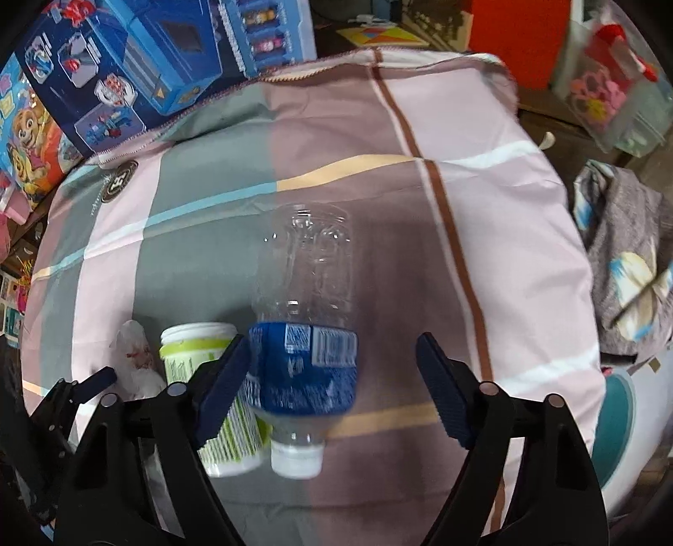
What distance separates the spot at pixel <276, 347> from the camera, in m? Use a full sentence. In camera coordinates, the spot at pixel <276, 347> has a depth of 0.117 m.
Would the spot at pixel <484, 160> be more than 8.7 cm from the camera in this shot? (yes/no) yes
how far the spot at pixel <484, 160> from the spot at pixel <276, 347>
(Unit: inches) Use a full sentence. The direct distance between the spot at pixel <484, 160> and the spot at pixel <276, 347> works out to 9.0 in.
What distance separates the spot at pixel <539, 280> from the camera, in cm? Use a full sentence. In this image, the depth of the spot at pixel <539, 280> is roughly 15.8 cm.
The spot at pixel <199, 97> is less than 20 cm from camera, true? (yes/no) no
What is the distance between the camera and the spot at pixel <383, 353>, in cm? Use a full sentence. From where the picture was taken, the spot at pixel <383, 353> is about 16.9 cm away.
